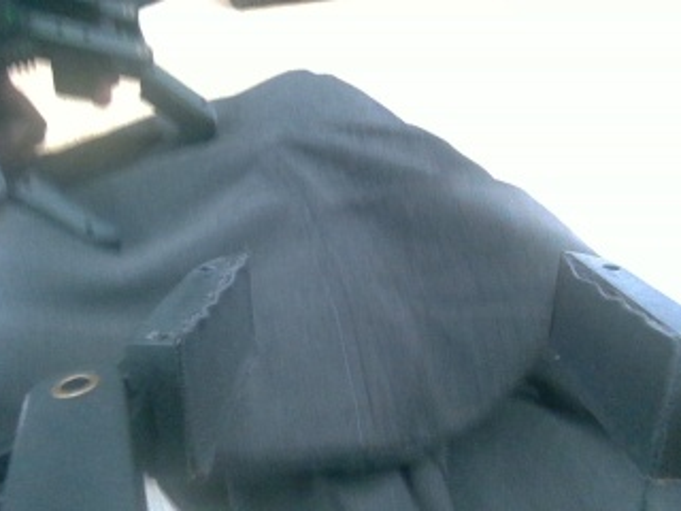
[INFO] camera range to the surface at 145,90: 9.0 inches.
[INFO] camera range to the surface at 245,207: 8.0 inches.
[INFO] camera range to the surface at 264,120: 9.1 inches.
[INFO] camera range to the surface at 309,311: 7.0 inches.
[INFO] camera range to the surface at 545,477: 6.1 inches.
[INFO] camera range to the surface at 613,150: 11.0 inches.
